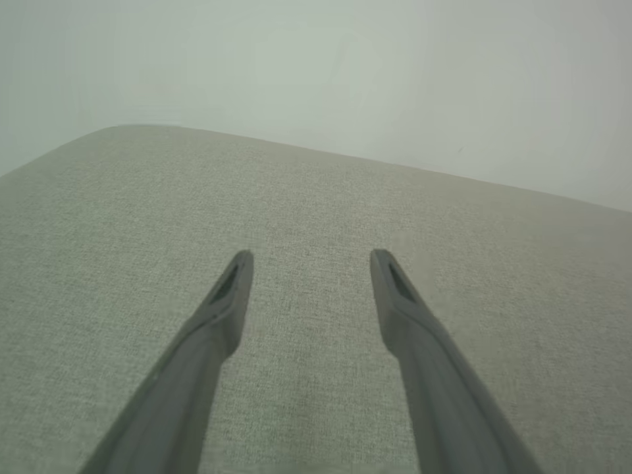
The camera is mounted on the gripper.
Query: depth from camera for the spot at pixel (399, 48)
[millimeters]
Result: 553 mm
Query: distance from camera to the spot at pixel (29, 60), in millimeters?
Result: 563 mm
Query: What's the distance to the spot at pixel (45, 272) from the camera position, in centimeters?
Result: 20.5 cm
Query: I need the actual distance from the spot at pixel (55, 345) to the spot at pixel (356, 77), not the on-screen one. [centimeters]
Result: 58.0 cm
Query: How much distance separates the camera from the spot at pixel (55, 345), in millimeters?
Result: 169 mm
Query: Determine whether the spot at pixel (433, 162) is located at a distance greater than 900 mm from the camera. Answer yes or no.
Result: No
